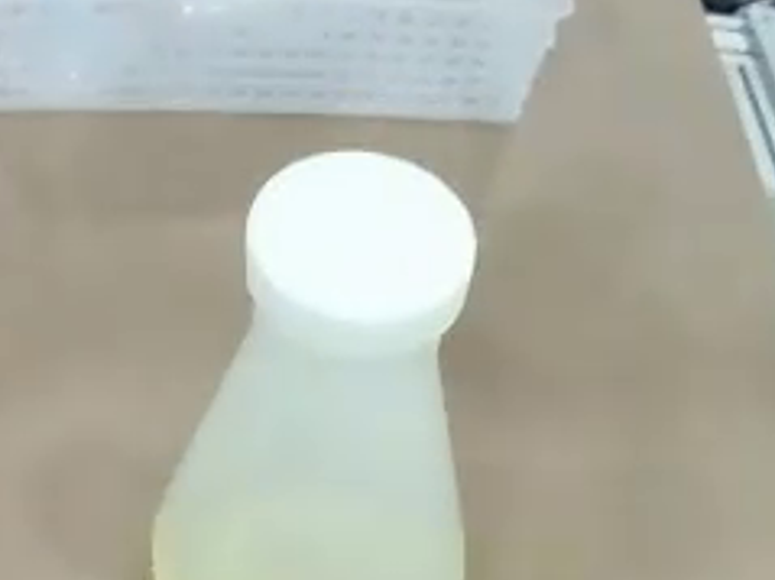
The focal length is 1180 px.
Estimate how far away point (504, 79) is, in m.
0.509
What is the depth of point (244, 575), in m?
0.331
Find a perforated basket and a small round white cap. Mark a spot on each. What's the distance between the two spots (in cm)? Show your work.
Perforated basket: pixel (442, 30), depth ≈ 47.8 cm
Small round white cap: pixel (358, 234), depth ≈ 25.1 cm
Offset across the image ≈ 13.5 cm
Depth offset = 47.8 - 25.1 = 22.7 cm
Straight-line distance = √(offset across the image² + depth offset²) = √(13.5² + 22.7²) = 26.4 cm
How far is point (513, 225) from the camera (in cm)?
49.8
